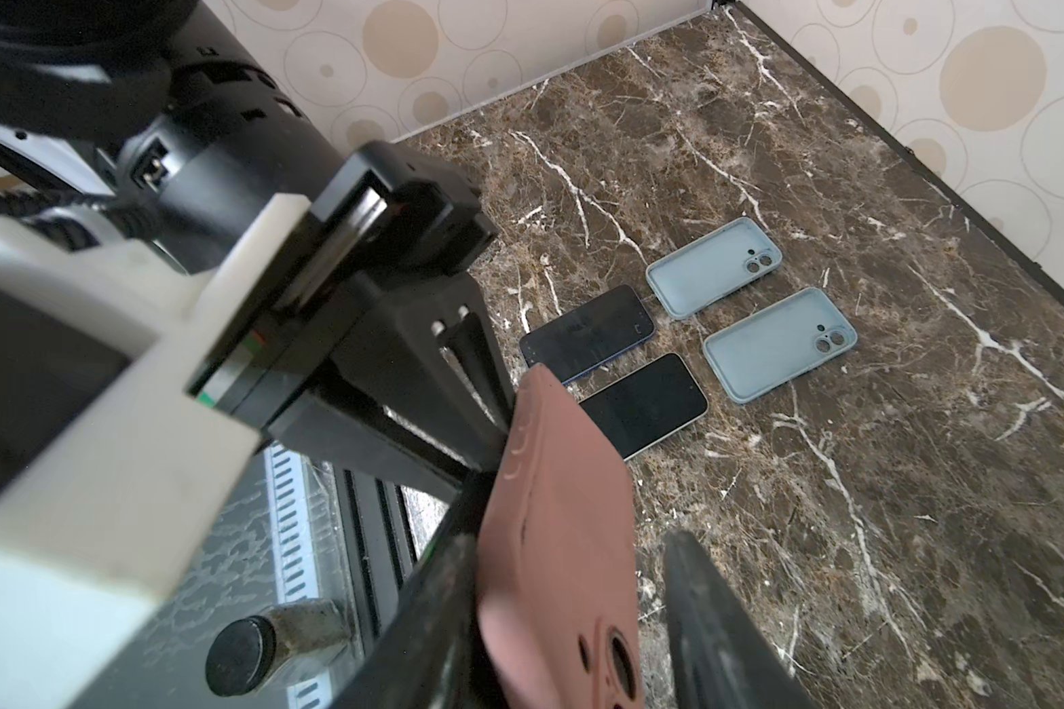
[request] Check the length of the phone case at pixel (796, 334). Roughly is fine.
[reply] 15 cm
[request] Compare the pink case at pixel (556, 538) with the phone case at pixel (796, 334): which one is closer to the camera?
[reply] the pink case
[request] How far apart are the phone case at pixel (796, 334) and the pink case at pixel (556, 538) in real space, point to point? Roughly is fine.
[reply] 45 cm
